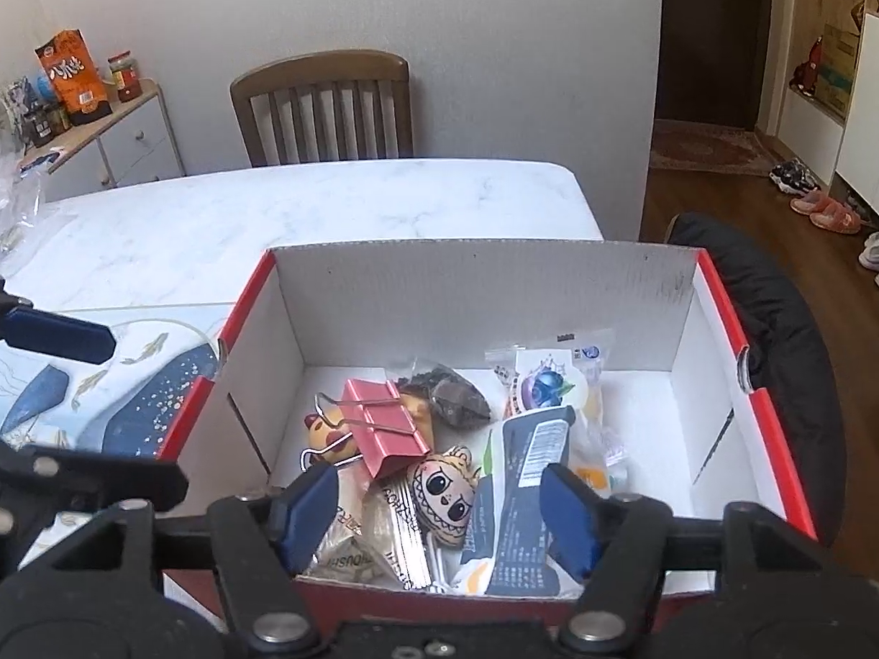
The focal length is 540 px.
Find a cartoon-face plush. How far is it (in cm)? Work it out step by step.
Pixel: (443, 480)
Endpoints: (436, 454), (457, 546)
Apparent size = sqrt((457 - 436)**2 + (546 - 454)**2) = 94 px
Real size ~ 5.2 cm
Depth = focal length * real size / apparent size = 540 * 5.2 / 94 = 29.9 cm
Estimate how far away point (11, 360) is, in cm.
43.6
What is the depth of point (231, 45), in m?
1.093
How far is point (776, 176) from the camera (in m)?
2.054
